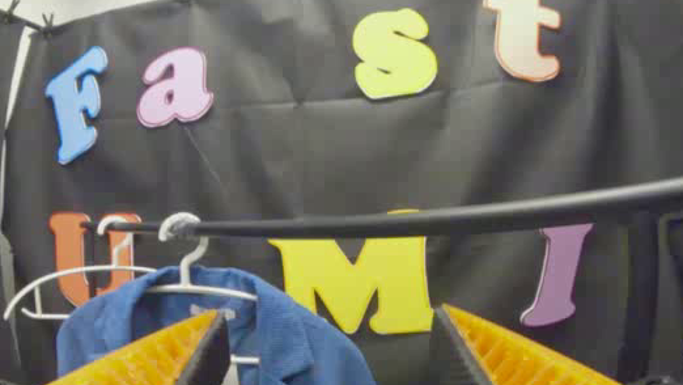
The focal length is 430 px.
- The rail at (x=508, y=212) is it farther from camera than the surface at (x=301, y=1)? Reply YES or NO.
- NO
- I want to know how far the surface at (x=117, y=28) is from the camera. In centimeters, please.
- about 104.1 centimetres
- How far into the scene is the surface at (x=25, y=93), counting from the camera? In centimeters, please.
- about 105.4 centimetres
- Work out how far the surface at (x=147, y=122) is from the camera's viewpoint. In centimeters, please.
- about 97.5 centimetres
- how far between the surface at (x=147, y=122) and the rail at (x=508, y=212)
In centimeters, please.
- about 97.5 centimetres
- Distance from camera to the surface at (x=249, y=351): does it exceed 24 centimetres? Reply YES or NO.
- YES
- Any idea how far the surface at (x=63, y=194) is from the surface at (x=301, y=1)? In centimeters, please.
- about 88.4 centimetres
